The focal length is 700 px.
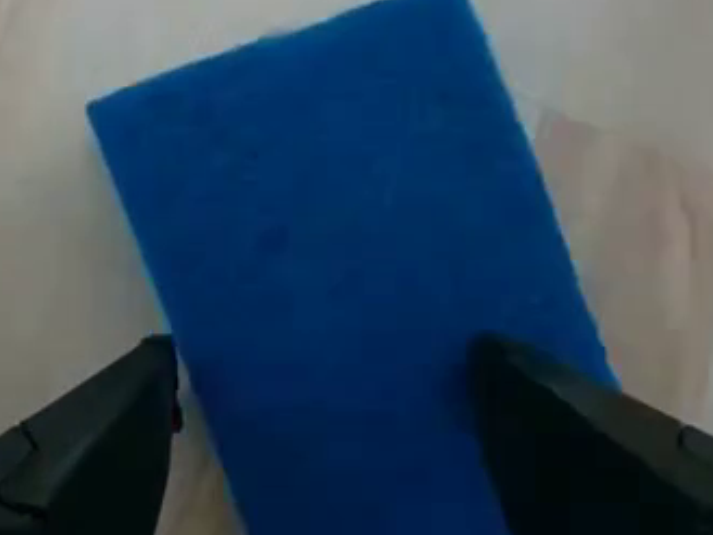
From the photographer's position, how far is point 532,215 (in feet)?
0.370

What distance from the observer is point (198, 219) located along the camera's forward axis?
0.332 feet

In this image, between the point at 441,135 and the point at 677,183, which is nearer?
the point at 441,135

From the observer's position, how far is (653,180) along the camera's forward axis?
0.135 metres

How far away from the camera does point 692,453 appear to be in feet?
0.241

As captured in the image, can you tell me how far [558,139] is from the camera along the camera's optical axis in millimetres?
131

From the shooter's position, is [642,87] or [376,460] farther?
[642,87]

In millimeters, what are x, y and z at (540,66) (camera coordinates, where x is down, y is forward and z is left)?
(-37, 132, -33)

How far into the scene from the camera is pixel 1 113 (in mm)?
108

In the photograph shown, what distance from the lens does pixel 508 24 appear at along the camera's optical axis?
0.131 m

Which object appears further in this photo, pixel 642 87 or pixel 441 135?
pixel 642 87

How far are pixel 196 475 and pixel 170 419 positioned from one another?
0.83 inches

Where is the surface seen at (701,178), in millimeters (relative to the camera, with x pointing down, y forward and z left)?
(-17, 138, -63)

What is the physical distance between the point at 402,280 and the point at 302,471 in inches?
1.25

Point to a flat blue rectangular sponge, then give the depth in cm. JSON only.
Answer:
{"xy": [349, 289], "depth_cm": 10.6}

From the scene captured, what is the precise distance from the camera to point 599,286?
13.1 centimetres

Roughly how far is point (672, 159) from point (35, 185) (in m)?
0.114
